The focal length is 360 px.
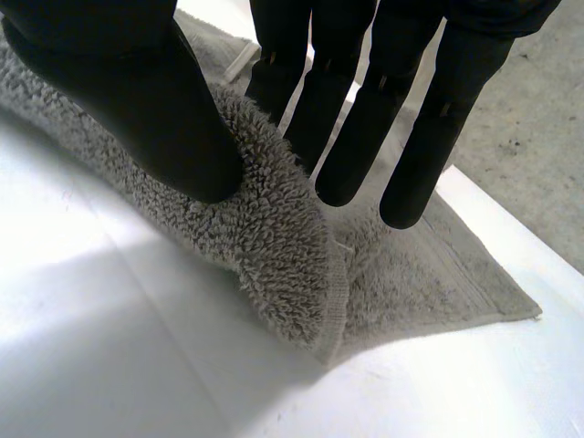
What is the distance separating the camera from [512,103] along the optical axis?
0.506m

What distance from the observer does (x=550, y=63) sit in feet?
1.543

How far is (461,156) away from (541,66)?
0.154m

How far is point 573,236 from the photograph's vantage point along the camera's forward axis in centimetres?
49.7

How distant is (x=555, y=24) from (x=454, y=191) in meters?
0.245

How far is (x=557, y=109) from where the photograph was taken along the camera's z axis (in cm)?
47.7

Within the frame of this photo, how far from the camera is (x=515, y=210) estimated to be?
535mm

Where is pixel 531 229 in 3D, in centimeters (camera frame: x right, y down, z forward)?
(35.8, 2.0, 52.6)

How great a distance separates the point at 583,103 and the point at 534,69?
0.075m

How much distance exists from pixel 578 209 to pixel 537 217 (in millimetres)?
48

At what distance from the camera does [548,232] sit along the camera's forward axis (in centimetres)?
51.4

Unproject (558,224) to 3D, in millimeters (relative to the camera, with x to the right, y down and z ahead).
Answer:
(383, 11, 505)

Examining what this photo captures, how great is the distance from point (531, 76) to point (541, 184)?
0.151m

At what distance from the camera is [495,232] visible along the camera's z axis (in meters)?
0.455

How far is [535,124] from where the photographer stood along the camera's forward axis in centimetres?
49.6

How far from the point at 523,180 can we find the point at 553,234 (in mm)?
88

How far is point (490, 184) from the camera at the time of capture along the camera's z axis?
549 mm

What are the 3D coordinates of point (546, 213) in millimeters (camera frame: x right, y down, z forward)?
(370, -3, 512)
